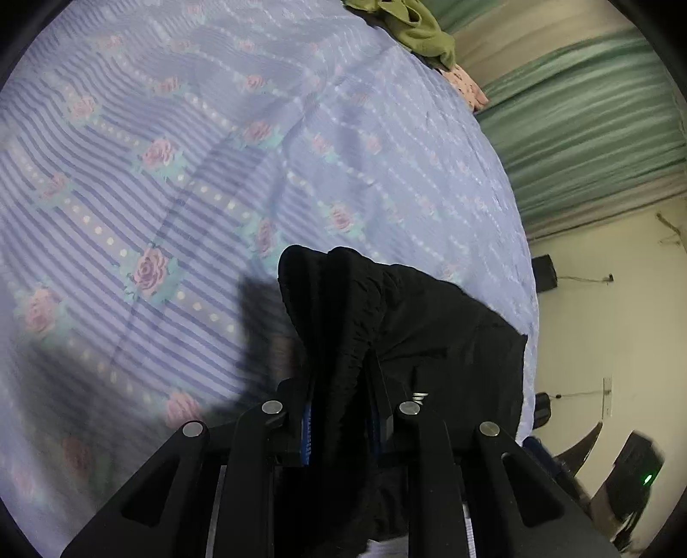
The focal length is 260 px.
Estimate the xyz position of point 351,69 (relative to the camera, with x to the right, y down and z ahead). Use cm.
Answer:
(1.2, -26.5, 23.2)

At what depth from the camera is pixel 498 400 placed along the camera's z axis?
0.273 metres

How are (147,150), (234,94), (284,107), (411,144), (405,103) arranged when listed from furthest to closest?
(405,103), (411,144), (284,107), (234,94), (147,150)

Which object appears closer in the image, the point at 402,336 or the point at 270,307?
the point at 270,307

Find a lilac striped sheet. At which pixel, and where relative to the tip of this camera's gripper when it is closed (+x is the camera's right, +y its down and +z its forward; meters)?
(180, 180), offset (-0.082, -0.091, -0.022)

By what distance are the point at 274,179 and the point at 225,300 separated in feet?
0.252

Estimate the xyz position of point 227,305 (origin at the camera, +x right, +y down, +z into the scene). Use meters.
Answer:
(-0.052, 0.006, 0.114)

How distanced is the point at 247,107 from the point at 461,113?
83.8 cm

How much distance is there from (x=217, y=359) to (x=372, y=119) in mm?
256

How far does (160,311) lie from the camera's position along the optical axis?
95 mm

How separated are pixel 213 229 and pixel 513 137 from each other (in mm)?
2006

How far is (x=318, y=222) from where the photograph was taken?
0.517ft

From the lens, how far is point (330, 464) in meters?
0.088

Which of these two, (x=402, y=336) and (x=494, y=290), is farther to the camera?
(x=494, y=290)

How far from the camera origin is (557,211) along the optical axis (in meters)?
1.645

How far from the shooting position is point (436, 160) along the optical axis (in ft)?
0.993

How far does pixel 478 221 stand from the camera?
0.353m

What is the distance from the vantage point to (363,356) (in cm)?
10.7
